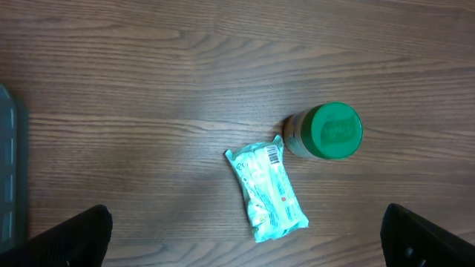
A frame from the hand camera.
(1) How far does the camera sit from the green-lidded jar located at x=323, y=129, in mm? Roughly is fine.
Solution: 267mm
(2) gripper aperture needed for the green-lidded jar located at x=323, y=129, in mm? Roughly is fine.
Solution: 59mm
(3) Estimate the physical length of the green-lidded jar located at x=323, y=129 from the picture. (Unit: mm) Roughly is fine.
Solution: 96mm
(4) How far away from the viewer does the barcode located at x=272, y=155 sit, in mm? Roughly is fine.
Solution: 318mm
